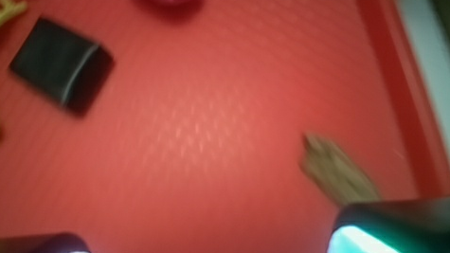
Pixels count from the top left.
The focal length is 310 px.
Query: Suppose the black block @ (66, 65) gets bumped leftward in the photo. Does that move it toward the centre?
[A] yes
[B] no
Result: B
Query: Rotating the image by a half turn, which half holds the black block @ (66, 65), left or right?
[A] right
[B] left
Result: A
